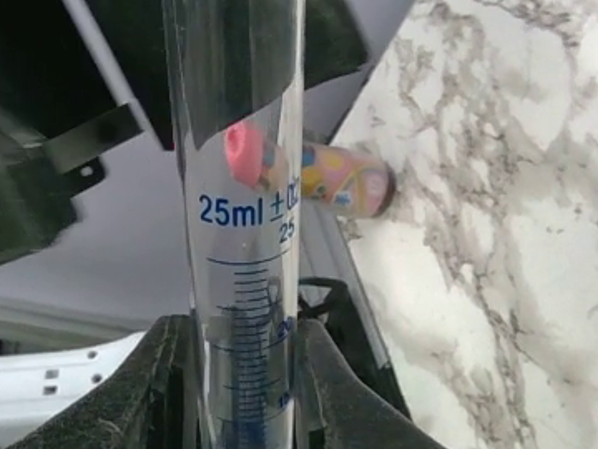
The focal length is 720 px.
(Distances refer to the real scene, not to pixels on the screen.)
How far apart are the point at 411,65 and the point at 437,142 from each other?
86 mm

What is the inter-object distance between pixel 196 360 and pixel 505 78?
1.243 ft

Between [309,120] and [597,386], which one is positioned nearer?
[597,386]

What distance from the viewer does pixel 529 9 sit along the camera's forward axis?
1.463 feet

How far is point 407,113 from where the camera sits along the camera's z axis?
1.777ft

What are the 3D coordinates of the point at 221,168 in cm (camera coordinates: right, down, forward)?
(-1.1, -0.8, 10.5)

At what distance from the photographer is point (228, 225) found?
0.360ft

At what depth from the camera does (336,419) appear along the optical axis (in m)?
0.089

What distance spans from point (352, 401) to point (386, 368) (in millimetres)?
406

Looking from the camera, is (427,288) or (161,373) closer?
(161,373)

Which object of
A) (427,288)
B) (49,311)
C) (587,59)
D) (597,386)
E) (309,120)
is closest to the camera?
(597,386)

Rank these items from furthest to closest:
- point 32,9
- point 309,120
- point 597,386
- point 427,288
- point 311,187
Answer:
point 309,120 > point 311,187 > point 427,288 > point 597,386 > point 32,9

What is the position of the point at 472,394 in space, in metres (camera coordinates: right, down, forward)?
(0.099, 0.097, 0.413)

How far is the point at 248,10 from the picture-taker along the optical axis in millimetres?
93

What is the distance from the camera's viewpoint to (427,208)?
19.35 inches

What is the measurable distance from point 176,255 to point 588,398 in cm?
49.2

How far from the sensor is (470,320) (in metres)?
0.427

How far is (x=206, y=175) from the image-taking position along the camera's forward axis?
0.106m

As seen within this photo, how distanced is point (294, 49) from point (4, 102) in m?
0.098

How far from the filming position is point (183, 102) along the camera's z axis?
103mm

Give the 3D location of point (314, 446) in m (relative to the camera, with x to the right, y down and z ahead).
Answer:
(0.002, 0.025, 0.080)

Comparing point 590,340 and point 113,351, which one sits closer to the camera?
point 590,340

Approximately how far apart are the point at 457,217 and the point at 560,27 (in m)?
0.126
